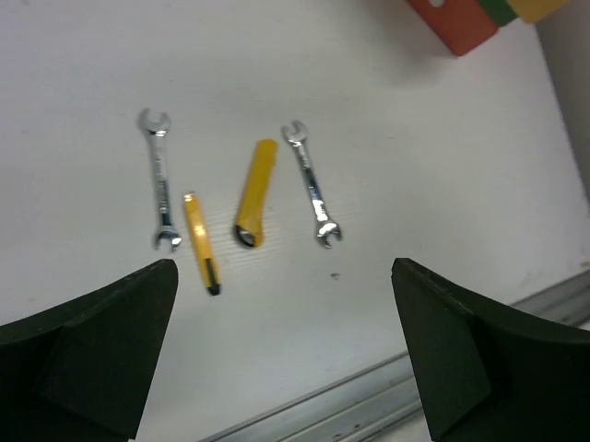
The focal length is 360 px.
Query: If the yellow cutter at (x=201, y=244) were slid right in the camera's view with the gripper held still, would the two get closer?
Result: yes
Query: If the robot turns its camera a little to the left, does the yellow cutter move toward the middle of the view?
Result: yes
